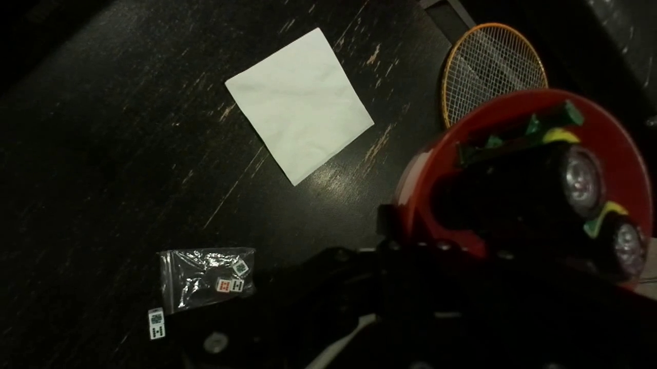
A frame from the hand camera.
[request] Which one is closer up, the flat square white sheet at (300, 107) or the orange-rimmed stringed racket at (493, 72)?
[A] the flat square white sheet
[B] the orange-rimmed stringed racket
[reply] A
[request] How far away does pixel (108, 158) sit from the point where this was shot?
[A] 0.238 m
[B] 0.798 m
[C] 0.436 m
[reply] C
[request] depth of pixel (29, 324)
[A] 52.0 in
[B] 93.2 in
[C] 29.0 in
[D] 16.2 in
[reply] D
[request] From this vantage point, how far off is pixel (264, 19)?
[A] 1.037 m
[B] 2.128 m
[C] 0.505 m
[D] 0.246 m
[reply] C
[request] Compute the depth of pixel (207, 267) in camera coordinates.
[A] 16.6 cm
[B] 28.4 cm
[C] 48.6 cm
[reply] C
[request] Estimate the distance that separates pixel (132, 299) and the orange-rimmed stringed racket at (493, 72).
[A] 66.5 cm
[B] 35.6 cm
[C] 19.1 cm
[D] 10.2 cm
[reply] A
